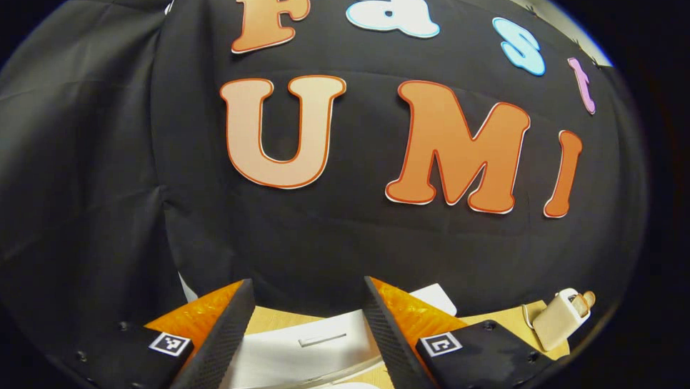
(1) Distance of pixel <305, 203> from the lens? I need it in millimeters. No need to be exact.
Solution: 525 millimetres
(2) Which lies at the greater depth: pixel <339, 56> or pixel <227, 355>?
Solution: pixel <339, 56>
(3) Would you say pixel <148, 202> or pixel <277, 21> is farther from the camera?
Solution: pixel <148, 202>
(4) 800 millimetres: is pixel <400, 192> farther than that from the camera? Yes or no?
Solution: no
